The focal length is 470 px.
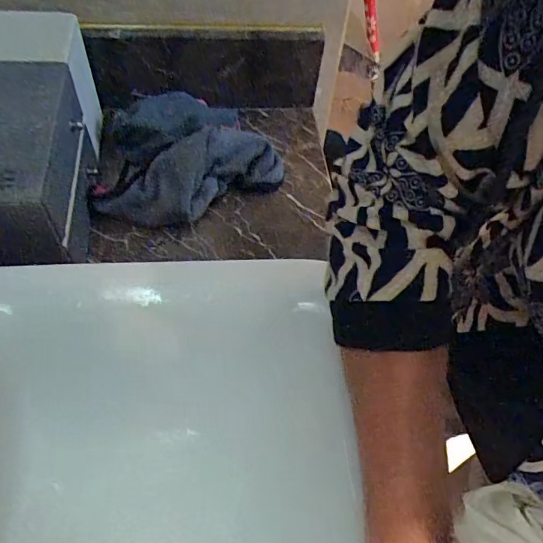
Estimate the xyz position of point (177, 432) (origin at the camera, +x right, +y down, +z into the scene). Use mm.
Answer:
(-75, 129, 373)

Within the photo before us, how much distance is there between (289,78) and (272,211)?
199 millimetres

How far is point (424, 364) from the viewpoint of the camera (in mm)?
212

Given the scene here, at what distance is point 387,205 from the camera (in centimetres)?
22.2

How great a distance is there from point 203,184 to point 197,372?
23.4cm

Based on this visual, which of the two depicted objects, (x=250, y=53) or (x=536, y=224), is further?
(x=250, y=53)

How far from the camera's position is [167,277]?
0.363 m

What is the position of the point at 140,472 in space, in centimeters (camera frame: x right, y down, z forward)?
(-10.3, 15.8, 36.6)

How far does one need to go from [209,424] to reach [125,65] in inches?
16.84

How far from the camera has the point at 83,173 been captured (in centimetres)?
49.3

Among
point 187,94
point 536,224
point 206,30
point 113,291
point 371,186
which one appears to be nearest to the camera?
point 536,224

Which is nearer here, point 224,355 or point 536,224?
point 536,224

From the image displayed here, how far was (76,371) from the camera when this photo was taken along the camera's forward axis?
0.355m

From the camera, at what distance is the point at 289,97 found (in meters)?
0.634

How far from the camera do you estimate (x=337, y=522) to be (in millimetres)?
370

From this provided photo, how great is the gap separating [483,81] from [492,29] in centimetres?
1.7

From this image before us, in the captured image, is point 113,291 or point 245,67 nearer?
point 113,291

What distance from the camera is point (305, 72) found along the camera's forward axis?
1.991 feet

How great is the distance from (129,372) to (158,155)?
0.265m

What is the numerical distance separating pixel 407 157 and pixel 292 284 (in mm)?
181

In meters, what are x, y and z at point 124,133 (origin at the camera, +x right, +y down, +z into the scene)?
(-0.168, -0.157, 0.530)

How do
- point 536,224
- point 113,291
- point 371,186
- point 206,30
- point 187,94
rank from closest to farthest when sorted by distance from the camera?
1. point 536,224
2. point 371,186
3. point 113,291
4. point 206,30
5. point 187,94

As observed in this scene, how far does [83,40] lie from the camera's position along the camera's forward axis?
51.3 cm
